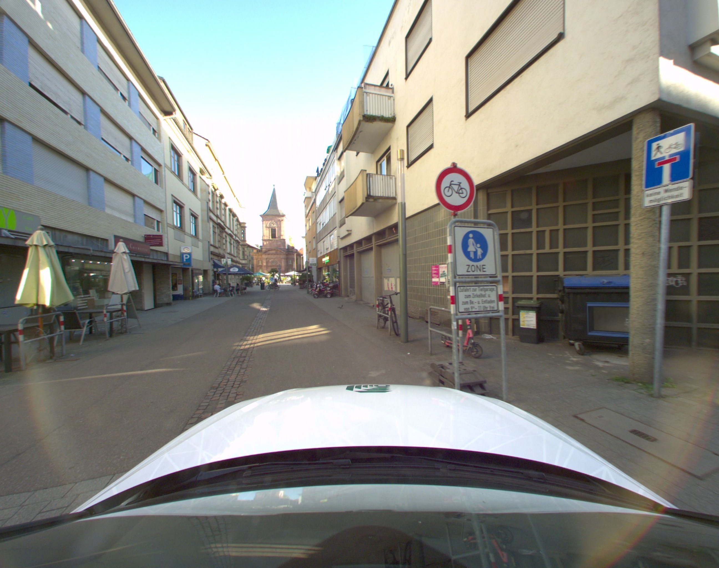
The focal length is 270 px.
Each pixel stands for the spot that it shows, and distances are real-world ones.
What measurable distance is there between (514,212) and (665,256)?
281 centimetres

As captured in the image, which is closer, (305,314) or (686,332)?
(686,332)

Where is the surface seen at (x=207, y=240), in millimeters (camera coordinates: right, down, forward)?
(-15271, -4008, 26203)

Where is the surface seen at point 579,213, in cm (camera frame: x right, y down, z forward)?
(466, -147, 584)

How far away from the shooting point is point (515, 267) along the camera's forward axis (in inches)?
253

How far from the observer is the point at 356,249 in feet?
55.7

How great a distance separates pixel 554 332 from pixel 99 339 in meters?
11.6

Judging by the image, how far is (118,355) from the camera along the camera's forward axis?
18.7 ft

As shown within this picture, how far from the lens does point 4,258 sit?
6972 millimetres

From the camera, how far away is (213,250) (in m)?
30.2

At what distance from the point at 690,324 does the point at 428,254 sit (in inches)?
225

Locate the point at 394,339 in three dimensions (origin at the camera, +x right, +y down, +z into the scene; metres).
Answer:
(0.73, 1.38, 6.55)

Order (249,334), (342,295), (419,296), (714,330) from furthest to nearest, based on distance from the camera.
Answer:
1. (342,295)
2. (419,296)
3. (249,334)
4. (714,330)

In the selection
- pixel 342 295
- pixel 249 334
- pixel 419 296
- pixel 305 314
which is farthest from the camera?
pixel 342 295

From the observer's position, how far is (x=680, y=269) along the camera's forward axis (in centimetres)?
516

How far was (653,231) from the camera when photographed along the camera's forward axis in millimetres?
5262

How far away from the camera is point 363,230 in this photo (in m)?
15.0

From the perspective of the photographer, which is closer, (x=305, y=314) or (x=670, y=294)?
(x=670, y=294)

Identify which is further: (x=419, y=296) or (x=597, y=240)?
(x=419, y=296)

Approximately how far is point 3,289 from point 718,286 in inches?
627

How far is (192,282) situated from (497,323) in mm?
23232

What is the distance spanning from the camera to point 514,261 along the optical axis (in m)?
6.43

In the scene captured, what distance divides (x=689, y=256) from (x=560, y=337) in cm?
260
